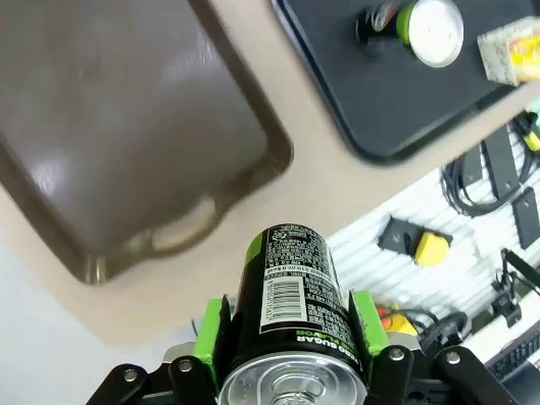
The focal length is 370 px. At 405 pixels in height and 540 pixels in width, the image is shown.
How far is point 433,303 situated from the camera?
73.0 cm

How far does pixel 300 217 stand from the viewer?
421mm

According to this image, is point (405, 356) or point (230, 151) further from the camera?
point (230, 151)

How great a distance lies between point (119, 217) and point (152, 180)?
0.06 metres

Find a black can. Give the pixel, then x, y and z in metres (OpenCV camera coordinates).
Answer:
(291, 282), at (0.008, 0.032, 0.145)

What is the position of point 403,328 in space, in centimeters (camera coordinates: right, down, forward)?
(25.4, 24.3, 64.9)

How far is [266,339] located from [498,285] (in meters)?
0.75

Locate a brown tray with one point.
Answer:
(91, 124)

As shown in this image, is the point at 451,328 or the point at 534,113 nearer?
the point at 534,113

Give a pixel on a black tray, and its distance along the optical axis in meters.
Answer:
(365,104), 0.377 meters

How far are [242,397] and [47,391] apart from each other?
2117mm

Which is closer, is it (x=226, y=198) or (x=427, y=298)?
(x=226, y=198)

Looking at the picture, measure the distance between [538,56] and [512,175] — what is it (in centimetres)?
38.5

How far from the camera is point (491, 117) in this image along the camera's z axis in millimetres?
402

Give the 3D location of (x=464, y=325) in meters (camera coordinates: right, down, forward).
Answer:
(0.450, 0.288, 0.744)

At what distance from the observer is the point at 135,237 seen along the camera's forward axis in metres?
0.40

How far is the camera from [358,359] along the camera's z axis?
0.11 m

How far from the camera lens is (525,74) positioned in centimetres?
31.8

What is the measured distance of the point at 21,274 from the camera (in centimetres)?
127.2

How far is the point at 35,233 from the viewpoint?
380 mm
